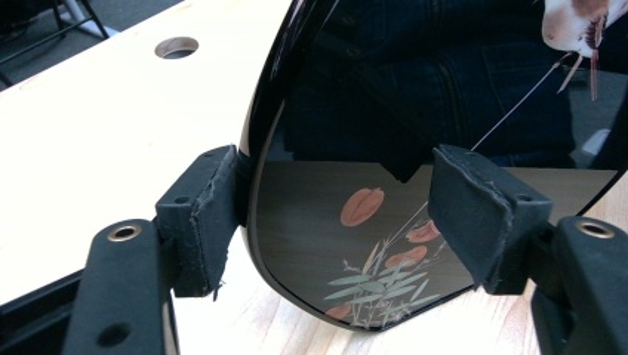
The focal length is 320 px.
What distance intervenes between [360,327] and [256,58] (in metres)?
0.294

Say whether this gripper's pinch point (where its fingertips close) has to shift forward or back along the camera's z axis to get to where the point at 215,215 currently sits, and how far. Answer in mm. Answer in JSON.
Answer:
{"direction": "back", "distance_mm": 28}

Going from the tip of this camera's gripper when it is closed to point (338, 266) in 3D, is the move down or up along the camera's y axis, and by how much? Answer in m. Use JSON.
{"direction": "down", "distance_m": 0.040}

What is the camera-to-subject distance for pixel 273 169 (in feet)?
0.305

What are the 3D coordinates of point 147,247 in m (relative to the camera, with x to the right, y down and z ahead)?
(-0.034, 0.014, 0.065)

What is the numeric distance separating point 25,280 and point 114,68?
0.233m

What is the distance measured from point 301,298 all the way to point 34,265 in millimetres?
188

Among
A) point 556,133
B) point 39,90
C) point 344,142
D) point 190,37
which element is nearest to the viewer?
point 344,142

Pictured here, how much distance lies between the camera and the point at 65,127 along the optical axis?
28.4 centimetres

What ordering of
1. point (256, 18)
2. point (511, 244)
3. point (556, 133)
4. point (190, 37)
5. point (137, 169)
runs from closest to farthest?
point (511, 244)
point (556, 133)
point (137, 169)
point (190, 37)
point (256, 18)

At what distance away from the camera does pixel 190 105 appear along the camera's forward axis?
0.305 metres

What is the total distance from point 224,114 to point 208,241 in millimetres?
240

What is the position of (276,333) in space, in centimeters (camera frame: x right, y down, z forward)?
(-2.1, 8.8, 18.1)

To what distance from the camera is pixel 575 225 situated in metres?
0.067

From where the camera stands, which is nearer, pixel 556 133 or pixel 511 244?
pixel 511 244

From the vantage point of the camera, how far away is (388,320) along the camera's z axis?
0.585 ft

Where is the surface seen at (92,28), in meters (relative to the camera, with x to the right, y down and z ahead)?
(-1.095, -0.738, 1.577)

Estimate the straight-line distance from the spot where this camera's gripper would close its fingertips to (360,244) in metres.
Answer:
0.037

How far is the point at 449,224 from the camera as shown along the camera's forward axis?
0.091 metres

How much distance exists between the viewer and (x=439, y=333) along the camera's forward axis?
182mm

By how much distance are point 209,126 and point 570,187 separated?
25.9 centimetres

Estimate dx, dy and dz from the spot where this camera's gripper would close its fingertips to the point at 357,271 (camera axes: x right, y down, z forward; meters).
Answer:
(0.014, 0.044, 0.028)

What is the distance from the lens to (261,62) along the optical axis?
35.0 cm

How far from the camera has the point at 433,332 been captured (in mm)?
182

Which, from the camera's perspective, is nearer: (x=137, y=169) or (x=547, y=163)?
(x=547, y=163)

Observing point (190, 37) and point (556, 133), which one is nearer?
point (556, 133)

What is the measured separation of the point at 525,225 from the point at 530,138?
0.083m
